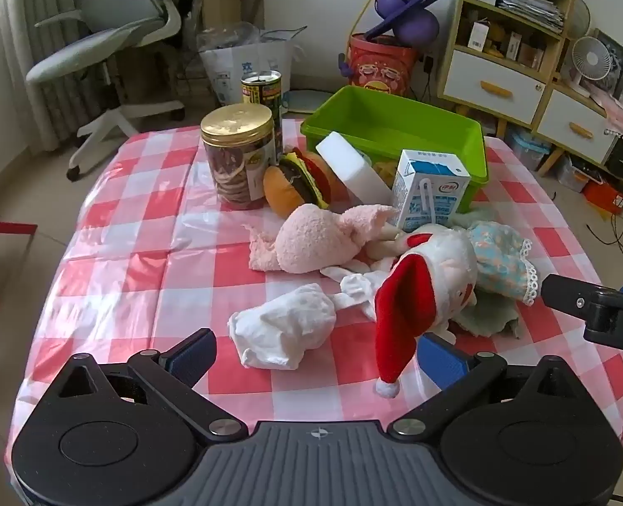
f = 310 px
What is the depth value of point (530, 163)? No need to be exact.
around 103 centimeters
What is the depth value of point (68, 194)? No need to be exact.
around 91 centimeters
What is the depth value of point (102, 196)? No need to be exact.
around 40 centimeters
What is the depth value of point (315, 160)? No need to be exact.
around 32 centimeters
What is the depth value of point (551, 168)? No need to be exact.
around 107 centimeters
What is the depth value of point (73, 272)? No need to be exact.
around 31 centimeters
